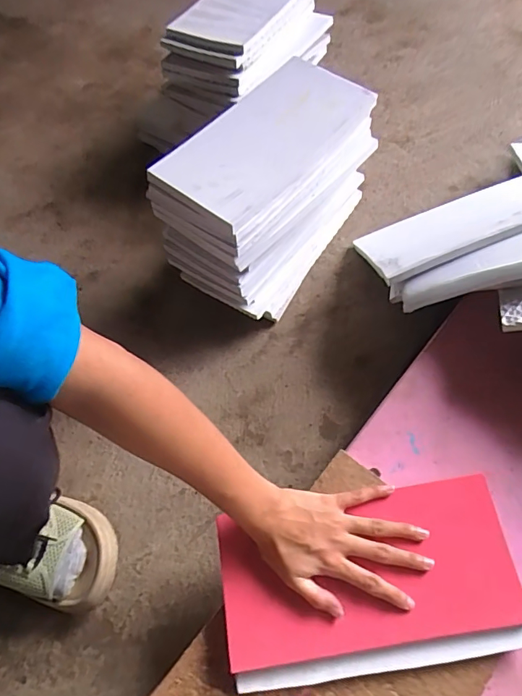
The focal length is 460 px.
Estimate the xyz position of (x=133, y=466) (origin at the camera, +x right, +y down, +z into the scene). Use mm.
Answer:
(-164, 153, 589)

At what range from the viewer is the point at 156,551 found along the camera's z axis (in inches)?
21.21

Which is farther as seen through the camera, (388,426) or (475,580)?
(388,426)

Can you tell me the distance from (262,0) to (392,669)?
33.91 inches

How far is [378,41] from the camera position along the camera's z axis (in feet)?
3.253

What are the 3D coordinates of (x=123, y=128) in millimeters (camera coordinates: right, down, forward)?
(-263, -419, 876)

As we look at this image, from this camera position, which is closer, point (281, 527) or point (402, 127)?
point (281, 527)

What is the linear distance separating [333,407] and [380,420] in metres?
0.090

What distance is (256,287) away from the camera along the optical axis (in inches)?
23.50

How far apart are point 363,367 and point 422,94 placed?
0.610m

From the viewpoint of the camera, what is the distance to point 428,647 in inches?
16.10

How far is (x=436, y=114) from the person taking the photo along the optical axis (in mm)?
866

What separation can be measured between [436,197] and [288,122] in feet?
1.140

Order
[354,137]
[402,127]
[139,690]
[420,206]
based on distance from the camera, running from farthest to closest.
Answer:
[402,127] → [420,206] → [354,137] → [139,690]

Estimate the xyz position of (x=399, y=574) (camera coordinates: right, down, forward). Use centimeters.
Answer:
(13.0, 21.4, 43.3)

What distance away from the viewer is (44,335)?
257 mm

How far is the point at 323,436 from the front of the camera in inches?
23.19

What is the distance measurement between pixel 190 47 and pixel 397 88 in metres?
0.461

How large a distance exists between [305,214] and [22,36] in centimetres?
93.2

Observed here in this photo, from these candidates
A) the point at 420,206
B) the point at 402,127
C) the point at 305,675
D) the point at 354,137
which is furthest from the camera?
the point at 402,127

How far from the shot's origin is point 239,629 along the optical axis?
420 millimetres

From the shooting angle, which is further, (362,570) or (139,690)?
(139,690)

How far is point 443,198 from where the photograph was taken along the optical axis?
2.491 ft
